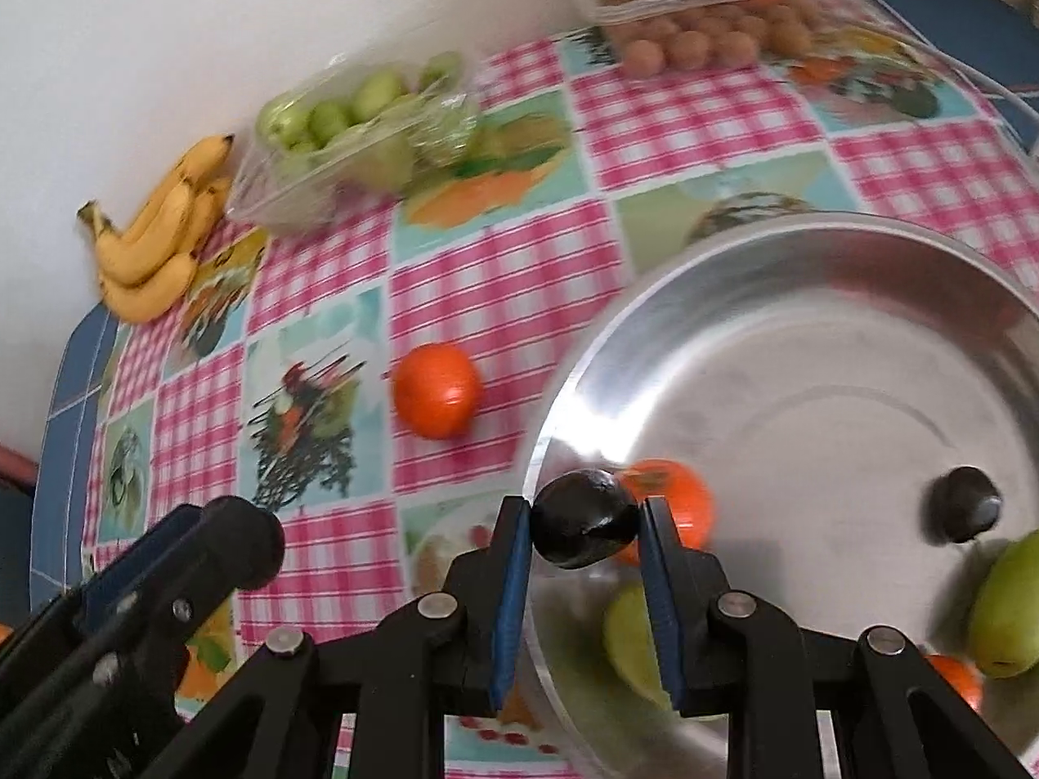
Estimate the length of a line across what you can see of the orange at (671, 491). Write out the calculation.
Actual size: about 3.2 cm
Opposite edges: (639, 461), (711, 529)
Apparent size = sqrt((711 - 639)^2 + (529 - 461)^2) = 99 px
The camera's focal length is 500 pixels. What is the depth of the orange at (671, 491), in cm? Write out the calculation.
Distance = focal length * actual size / apparent size = 500 * 3.2 / 99 = 16.2 cm
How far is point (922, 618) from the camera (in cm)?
13.5
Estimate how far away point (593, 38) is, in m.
0.305
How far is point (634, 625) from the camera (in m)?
0.137
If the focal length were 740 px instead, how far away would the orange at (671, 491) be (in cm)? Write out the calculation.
Distance = focal length * actual size / apparent size = 740 * 3.2 / 99 = 23.9 cm
